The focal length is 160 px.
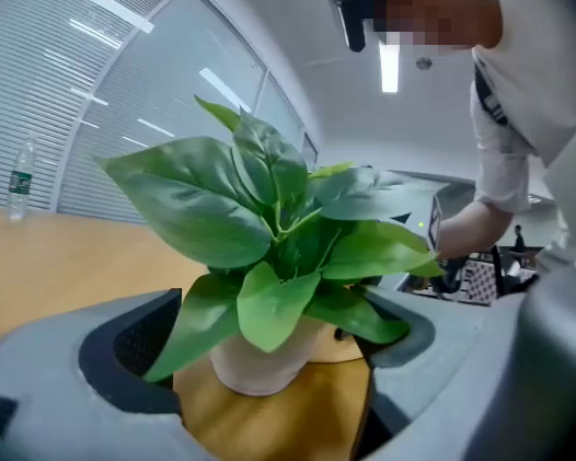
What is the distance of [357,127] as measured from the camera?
110.31 inches

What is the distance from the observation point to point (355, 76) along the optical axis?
1.731m

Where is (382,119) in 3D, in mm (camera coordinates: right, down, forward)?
(1730, -1898, 2369)

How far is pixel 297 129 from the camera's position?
2061mm

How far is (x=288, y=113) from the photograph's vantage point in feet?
5.819

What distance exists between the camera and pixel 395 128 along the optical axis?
2373 mm

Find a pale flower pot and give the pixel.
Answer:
[261, 355]

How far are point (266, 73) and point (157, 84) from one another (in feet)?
3.879

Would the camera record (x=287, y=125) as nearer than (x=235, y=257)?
No

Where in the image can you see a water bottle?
(21, 180)

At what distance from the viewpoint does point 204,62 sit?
693mm

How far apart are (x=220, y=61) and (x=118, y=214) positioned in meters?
1.250

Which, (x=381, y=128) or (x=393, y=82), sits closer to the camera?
(x=393, y=82)

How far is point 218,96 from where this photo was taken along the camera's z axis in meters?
0.889

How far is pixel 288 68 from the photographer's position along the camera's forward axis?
156.4cm

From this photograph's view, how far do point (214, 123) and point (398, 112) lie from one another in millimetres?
2844

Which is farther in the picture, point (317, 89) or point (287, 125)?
point (317, 89)

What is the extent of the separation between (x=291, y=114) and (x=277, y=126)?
453 mm

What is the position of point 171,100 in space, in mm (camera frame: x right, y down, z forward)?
(-648, -725, 626)
